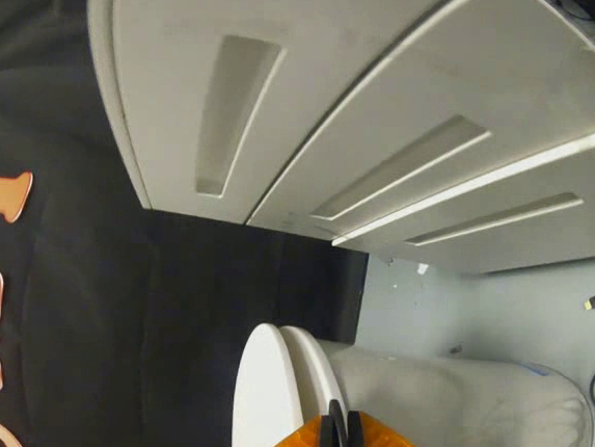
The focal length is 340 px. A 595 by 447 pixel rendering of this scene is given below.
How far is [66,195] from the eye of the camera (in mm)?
689

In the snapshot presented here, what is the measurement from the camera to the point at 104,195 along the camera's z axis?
732mm

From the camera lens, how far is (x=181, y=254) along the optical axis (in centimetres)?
79.8

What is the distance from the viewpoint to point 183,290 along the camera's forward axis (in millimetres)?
789

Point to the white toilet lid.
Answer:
(263, 403)

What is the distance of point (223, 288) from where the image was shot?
837 mm

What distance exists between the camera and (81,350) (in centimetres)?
65.2

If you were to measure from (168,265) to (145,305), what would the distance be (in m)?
0.12

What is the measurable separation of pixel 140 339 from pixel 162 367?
100mm

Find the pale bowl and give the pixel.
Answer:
(497, 424)

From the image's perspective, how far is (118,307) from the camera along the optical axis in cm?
71.4

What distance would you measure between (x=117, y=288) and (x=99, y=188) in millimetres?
277

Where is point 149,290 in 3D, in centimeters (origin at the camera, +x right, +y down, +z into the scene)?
(-36.2, 16.8, 75.3)

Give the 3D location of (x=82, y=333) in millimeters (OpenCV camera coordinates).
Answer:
(-530, 266, 662)

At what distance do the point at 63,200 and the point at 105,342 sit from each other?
40.4 centimetres

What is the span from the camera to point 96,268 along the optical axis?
2.306 ft

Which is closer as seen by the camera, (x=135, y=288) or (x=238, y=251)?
(x=135, y=288)

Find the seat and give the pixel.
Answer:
(315, 372)

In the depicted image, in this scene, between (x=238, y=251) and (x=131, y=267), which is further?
(x=238, y=251)

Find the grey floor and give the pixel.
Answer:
[528, 310]
